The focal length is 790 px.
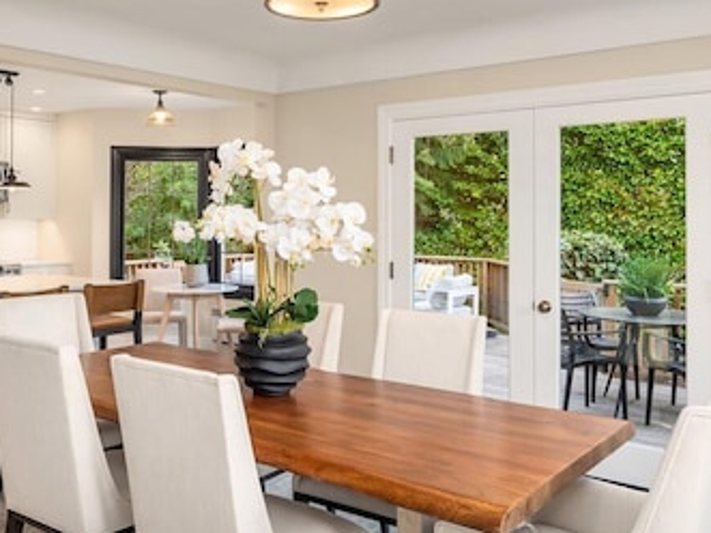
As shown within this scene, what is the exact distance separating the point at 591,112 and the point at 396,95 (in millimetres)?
1208

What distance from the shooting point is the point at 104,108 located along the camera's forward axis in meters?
7.14

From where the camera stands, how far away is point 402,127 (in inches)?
195

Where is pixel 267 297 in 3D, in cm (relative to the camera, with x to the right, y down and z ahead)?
(-30, 10, 263)

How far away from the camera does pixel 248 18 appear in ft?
14.1

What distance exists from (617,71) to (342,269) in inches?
79.9

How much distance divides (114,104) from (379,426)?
5.43 m

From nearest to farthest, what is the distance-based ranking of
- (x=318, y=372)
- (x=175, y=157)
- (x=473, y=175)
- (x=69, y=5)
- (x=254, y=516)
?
(x=254, y=516) → (x=318, y=372) → (x=69, y=5) → (x=473, y=175) → (x=175, y=157)

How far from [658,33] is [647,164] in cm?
63

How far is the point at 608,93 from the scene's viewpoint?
4.23 metres

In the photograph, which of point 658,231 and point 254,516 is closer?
point 254,516

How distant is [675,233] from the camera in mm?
4102

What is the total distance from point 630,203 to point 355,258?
7.23 feet

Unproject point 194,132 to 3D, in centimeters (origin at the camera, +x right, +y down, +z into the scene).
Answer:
(-151, -125, 730)

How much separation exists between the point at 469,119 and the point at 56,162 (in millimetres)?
4561

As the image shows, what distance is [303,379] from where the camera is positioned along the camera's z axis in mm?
2902

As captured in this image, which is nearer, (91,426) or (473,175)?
(91,426)

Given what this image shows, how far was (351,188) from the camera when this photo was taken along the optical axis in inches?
204

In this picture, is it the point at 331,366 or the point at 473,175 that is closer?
the point at 331,366

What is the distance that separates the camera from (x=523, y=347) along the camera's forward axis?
14.9 ft

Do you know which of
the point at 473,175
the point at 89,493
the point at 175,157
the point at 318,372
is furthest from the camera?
the point at 175,157

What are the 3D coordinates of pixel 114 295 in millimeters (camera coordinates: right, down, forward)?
(-1572, 189, 5029)

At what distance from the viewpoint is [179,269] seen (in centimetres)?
696
